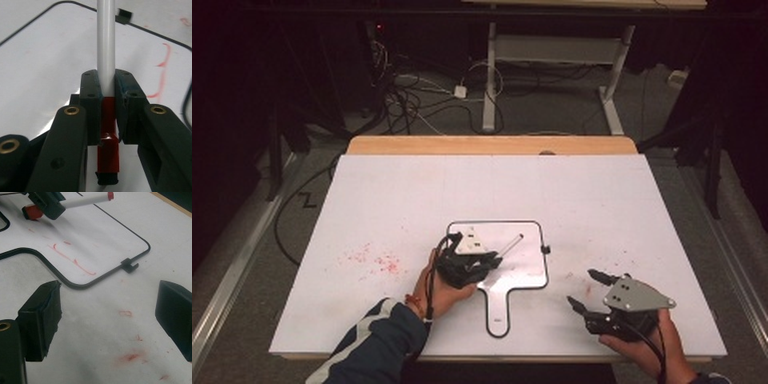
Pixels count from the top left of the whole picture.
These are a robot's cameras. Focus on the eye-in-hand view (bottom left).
Who is nearer to the camera, point (114, 303) or the whiteboard at (93, 243)? Point (114, 303)
For point (77, 282) and point (118, 342), how much farther from the camera is the first? Around 2.7 centimeters
Find the depth of point (169, 309). Around 8.9 centimeters
What's the distance between point (153, 281) and the whiteboard at (93, 243)? Around 9.3 centimeters
What's the camera's distance to point (153, 281)? Around 22.3 centimeters
